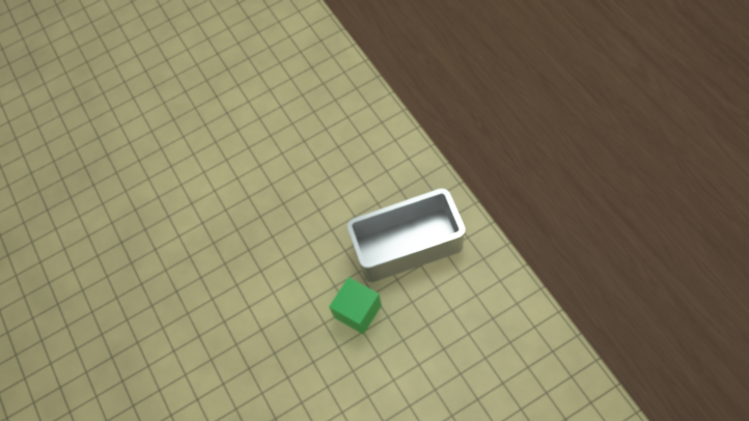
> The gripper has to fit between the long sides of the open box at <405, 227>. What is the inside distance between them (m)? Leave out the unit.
0.043
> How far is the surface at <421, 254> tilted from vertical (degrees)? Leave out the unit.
1
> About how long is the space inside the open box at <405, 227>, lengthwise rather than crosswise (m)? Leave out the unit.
0.090
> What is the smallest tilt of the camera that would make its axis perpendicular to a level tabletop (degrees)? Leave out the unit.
27
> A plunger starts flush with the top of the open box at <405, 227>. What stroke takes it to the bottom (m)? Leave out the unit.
0.034
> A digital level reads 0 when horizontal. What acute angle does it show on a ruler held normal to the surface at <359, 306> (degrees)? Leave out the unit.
90
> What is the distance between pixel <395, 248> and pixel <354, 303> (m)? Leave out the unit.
0.078
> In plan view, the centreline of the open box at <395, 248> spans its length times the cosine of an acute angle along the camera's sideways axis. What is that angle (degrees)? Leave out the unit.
18
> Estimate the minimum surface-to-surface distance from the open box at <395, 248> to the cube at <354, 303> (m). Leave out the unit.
0.014
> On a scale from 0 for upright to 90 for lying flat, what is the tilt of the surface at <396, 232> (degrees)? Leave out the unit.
90
